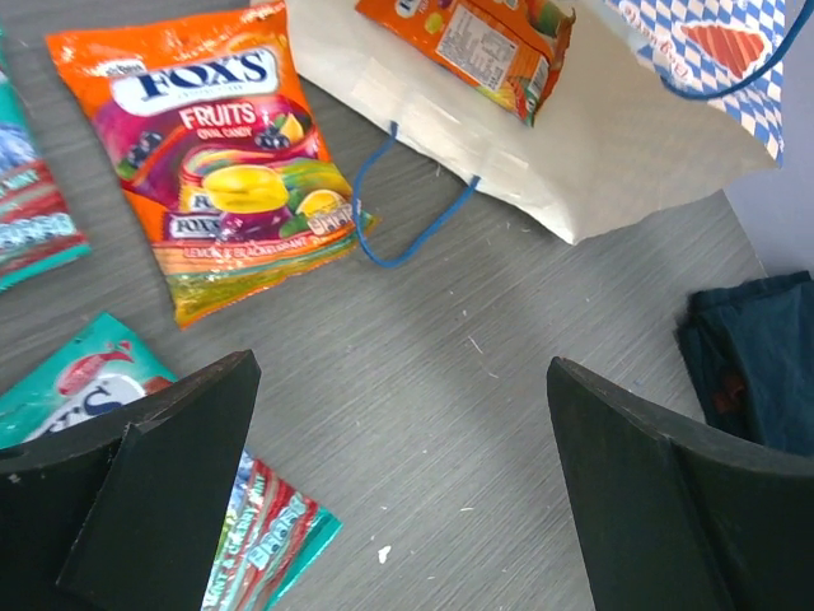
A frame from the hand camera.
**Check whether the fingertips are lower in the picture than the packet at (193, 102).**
Yes

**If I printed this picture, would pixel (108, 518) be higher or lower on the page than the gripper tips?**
Lower

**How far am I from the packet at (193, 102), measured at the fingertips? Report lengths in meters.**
Approx. 0.225m

